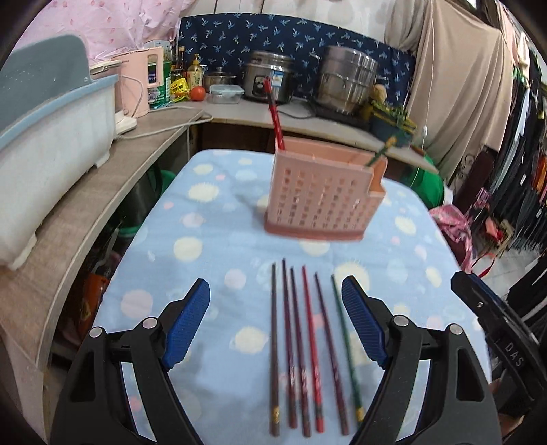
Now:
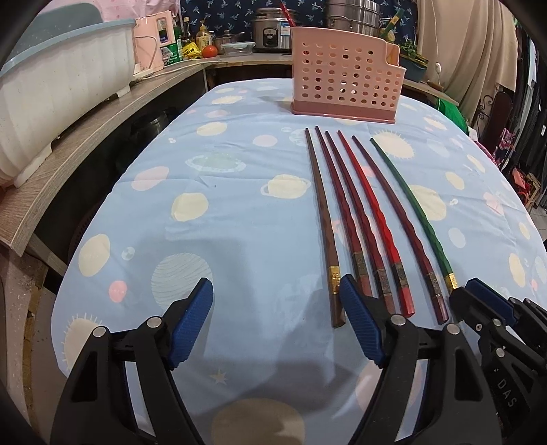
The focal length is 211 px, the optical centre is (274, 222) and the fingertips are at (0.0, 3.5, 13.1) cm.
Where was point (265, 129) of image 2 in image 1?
[236, 260]
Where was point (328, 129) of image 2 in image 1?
[293, 264]
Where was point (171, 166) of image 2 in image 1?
[153, 295]
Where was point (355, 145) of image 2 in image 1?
[314, 287]
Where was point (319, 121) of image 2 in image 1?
[287, 249]
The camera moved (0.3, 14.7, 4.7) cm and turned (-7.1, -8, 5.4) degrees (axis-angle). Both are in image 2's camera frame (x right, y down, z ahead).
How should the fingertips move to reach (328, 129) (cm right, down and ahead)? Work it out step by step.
In image 1: (293, 264)
Lens distortion: too large to triangulate
Estimated depth ≈ 26.5 cm
Right of the camera ≈ 7.5 cm
Down from the camera ≈ -12.7 cm
Offset = (right, down, depth) − fingertips = (7.5, -12.7, 26.5) − (0.0, 3.5, 13.1) = (7.5, -16.2, 13.4) cm
Between the fingers? no
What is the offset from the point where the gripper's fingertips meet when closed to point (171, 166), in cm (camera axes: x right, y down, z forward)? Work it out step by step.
In image 1: (153, 295)
Lens distortion: too large to triangulate
Estimated depth ≈ 22.0 cm
Right of the camera ≈ -12.1 cm
Down from the camera ≈ -6.5 cm
Offset = (right, down, depth) − fingertips = (-12.1, -6.5, 22.0) − (0.0, 3.5, 13.1) = (-12.1, -10.0, 8.9) cm
Between the fingers? no
